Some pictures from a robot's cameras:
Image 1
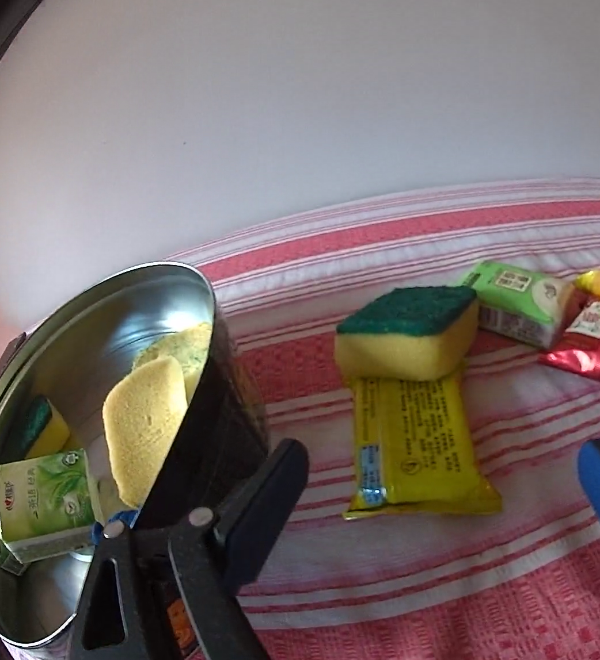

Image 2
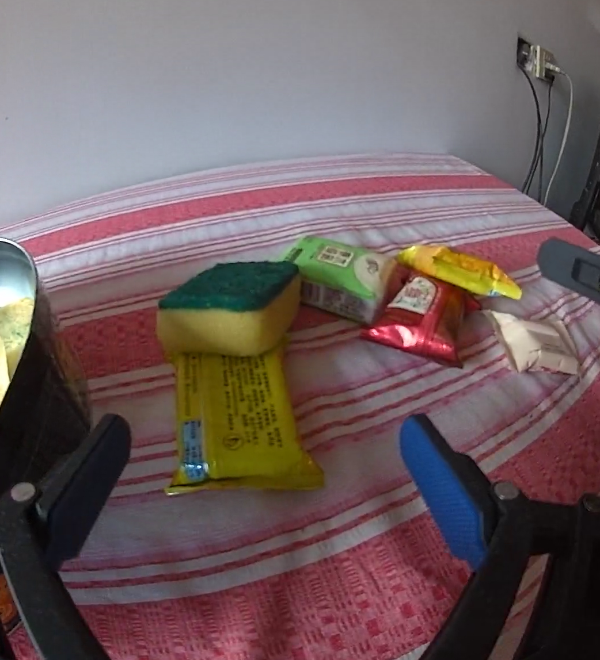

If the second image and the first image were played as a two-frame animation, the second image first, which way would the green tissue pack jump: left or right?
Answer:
right
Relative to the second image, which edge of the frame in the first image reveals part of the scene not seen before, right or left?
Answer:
left
